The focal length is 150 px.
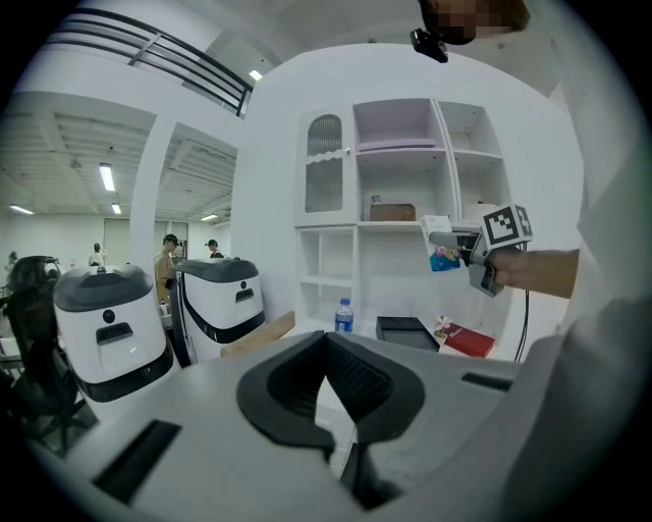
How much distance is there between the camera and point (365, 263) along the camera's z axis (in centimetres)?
88.2

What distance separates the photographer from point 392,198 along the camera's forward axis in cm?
77.1

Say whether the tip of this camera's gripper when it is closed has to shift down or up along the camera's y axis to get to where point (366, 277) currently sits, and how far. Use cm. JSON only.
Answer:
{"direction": "down", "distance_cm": 6.9}

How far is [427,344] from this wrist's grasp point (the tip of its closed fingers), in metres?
0.581

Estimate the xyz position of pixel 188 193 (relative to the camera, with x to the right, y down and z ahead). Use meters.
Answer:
(-3.359, -1.585, 2.884)

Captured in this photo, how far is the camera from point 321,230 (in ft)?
2.301

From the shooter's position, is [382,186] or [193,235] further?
[193,235]

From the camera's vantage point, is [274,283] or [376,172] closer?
[376,172]

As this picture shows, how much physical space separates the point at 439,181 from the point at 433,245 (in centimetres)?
52.0

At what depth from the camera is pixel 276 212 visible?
115.2cm

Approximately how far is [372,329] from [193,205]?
5.508 meters

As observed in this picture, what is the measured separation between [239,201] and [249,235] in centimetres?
41.6

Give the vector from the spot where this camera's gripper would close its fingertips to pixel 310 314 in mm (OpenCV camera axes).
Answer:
(-89, 268, 713)

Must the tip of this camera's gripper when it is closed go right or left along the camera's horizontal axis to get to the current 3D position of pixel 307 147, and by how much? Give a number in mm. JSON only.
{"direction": "left", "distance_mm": 96}

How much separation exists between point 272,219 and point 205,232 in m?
4.819

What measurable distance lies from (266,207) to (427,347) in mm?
1369

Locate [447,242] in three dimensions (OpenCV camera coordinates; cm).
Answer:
(24.7, -3.0, 25.8)

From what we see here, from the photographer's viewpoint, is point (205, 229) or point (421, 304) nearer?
point (421, 304)

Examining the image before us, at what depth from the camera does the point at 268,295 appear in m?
1.209

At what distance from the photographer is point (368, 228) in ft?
2.285

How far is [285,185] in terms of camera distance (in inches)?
43.69

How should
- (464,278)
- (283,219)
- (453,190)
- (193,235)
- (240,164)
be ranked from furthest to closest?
(193,235) → (240,164) → (283,219) → (464,278) → (453,190)

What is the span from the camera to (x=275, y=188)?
1.159m

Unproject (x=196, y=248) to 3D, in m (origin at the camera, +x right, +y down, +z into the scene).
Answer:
(-4.373, -0.301, 4.304)

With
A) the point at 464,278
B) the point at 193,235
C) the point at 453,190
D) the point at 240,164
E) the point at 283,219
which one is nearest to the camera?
the point at 453,190

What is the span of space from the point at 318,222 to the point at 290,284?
1.987 ft

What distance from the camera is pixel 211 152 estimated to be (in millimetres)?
1729
